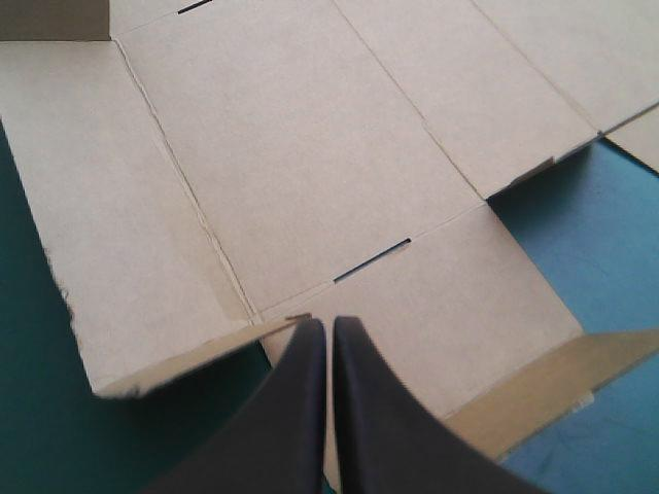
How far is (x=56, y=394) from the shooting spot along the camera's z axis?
12.25 inches

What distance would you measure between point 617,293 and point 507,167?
4.07 inches

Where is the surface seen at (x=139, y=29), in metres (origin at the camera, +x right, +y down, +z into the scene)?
(-0.150, -0.155, 0.414)

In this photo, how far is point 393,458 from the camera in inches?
2.57

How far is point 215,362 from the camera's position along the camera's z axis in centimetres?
31.4

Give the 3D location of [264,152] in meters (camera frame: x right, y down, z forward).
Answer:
(-0.044, -0.049, 0.363)

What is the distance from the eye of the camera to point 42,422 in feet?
1.003

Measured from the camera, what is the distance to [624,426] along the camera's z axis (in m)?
0.286

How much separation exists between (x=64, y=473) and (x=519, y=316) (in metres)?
0.282

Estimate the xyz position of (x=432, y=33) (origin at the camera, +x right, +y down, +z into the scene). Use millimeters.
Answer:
(83, -145, 395)

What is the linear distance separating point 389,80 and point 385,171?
2.98 inches

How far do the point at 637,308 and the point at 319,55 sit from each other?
0.277 m

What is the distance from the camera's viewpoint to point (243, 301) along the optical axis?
0.321 m

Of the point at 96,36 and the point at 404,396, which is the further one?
the point at 96,36

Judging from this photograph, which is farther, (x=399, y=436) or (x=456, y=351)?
(x=456, y=351)

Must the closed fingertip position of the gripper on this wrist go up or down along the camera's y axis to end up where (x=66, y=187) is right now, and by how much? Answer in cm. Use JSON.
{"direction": "up", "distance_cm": 5.3}

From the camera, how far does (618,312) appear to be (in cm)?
30.9

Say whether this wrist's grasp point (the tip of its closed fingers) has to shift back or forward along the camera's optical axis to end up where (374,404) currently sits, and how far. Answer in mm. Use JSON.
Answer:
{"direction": "back", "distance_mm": 40}

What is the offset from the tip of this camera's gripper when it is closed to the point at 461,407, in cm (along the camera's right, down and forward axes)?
(7.6, 7.5, 17.4)

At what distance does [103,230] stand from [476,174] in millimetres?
243

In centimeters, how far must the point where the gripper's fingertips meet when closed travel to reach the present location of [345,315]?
19.9

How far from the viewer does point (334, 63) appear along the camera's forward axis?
389 mm

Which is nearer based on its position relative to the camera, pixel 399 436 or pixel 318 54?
pixel 399 436

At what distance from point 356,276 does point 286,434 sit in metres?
0.258

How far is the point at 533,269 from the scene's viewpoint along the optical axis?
12.75 inches
